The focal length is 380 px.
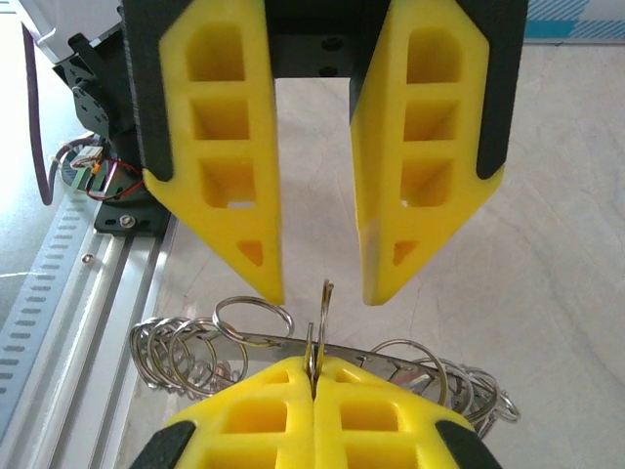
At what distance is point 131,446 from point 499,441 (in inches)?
10.64

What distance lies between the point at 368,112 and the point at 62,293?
13.88 inches

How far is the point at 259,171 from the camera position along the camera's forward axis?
0.253 ft

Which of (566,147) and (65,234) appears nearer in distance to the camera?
(65,234)

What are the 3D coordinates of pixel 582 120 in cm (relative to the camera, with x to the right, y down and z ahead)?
(32.5, -13.6, 44.9)

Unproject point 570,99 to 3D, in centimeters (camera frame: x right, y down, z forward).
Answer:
(32.5, -16.9, 46.9)

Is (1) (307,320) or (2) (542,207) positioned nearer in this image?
(1) (307,320)

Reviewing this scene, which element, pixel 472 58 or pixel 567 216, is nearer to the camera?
pixel 472 58

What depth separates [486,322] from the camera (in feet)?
1.064

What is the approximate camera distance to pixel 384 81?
0.077 m

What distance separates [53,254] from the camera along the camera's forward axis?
36.5 cm

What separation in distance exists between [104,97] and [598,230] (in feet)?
1.514

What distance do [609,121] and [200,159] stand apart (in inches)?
21.36

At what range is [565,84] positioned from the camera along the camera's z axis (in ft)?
1.587

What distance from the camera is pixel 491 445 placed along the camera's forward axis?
0.277m

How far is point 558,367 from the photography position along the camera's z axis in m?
0.304

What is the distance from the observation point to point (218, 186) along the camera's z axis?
8.5cm

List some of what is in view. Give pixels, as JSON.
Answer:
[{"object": "keyring", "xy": [181, 355]}]
